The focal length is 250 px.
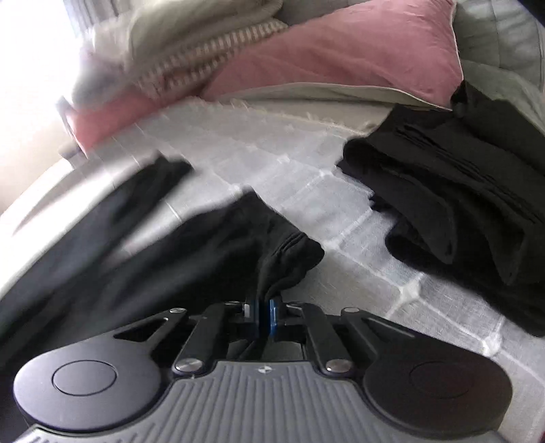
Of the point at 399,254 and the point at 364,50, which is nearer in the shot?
the point at 399,254

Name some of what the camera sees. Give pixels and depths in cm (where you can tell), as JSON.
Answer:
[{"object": "pink pillows", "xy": [341, 54], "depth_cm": 37.5}, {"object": "leg cuff", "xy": [289, 256]}]

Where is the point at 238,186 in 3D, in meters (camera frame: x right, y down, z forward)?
(-0.026, -0.050, 0.263)

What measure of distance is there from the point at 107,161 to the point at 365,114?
24.49 inches

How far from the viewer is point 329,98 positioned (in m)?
0.398

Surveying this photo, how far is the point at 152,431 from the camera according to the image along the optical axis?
0.034 metres

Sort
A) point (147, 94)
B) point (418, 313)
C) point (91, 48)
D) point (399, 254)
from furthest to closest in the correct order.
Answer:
point (147, 94), point (91, 48), point (399, 254), point (418, 313)

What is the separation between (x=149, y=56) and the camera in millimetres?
468

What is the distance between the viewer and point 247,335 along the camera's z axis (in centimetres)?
9.0

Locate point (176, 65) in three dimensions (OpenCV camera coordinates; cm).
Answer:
(-23.7, -46.3, 55.7)

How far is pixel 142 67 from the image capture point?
1.630ft

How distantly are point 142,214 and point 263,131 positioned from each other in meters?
0.207

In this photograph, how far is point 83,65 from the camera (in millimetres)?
415

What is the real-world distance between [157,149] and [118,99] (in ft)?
0.989

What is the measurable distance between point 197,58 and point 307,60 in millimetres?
338

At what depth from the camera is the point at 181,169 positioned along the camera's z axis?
0.326 meters

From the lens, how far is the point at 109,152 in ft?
1.889

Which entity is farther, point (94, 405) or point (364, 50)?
point (364, 50)
